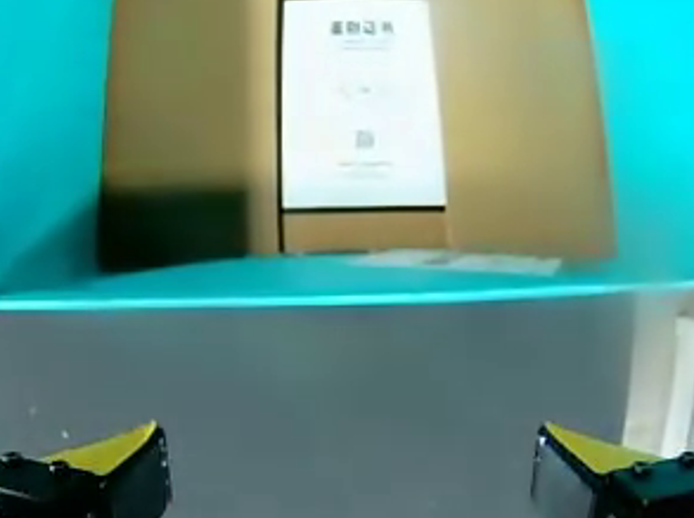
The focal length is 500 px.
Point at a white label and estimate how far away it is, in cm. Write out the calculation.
Location: (361, 119)
Edge pixels: (282, 104), (436, 101)
Apparent size = sqrt((436 - 282)^2 + (104 - 101)^2) = 154 px
Actual size: about 11.1 cm
Distance = focal length * actual size / apparent size = 500 * 11.1 / 154 = 36.0 cm
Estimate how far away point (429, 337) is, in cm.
35.0
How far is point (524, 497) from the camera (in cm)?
35.1
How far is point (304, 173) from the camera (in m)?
0.35
